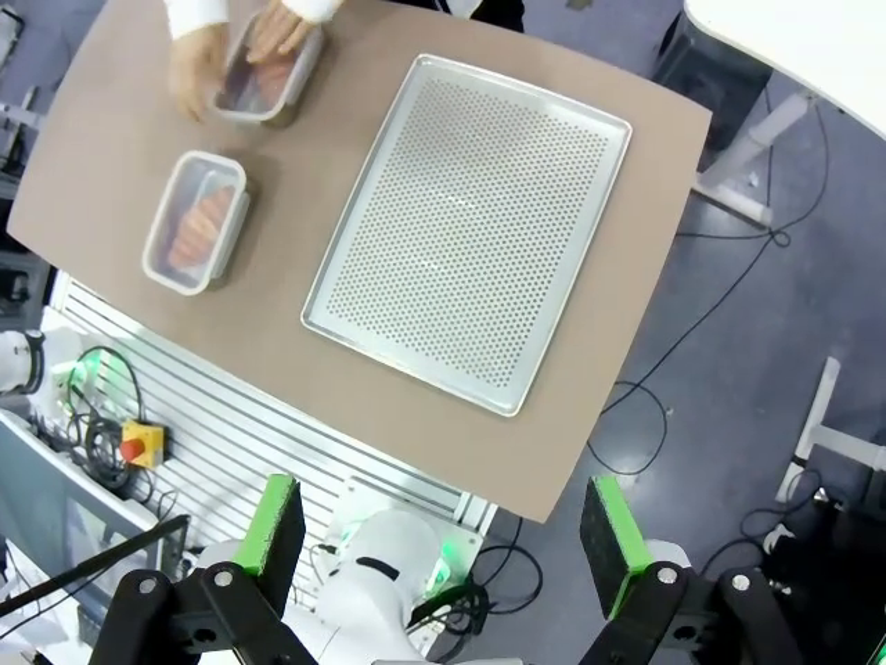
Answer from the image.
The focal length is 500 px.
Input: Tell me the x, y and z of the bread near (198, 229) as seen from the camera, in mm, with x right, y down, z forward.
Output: (-344, -158, 635)
